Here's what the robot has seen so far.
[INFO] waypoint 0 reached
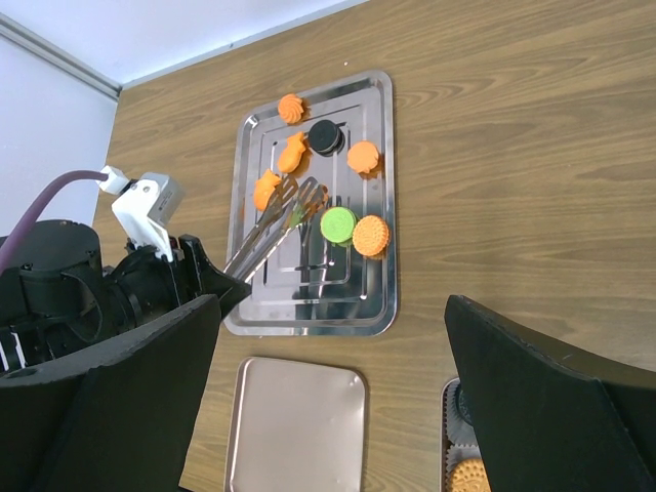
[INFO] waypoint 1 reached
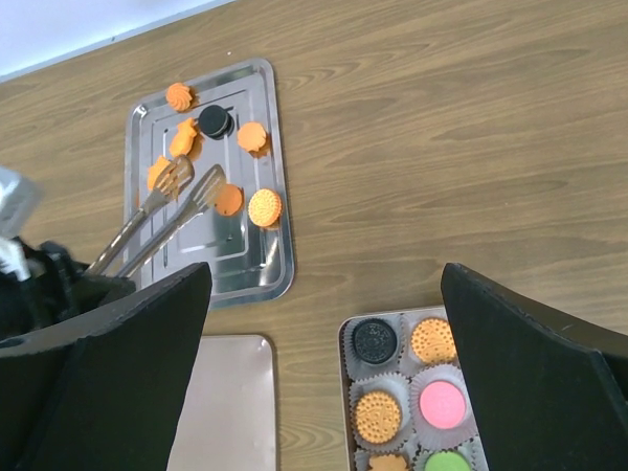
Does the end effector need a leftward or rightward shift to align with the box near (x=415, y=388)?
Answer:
right
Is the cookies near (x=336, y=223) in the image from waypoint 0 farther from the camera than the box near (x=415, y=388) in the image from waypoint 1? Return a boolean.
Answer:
true
